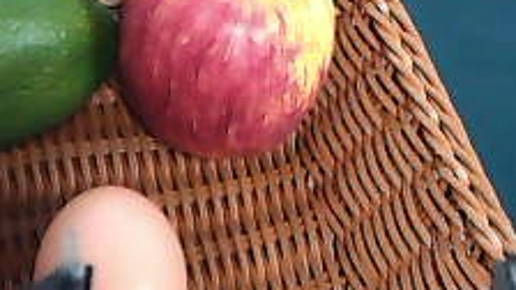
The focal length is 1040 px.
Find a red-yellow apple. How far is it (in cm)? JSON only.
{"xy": [231, 12], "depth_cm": 31.8}
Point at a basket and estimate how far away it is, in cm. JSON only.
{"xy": [344, 249], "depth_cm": 35.4}
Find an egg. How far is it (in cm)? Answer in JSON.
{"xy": [114, 231], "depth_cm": 30.0}
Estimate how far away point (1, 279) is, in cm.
32.5
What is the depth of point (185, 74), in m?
0.321
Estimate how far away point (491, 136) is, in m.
0.408
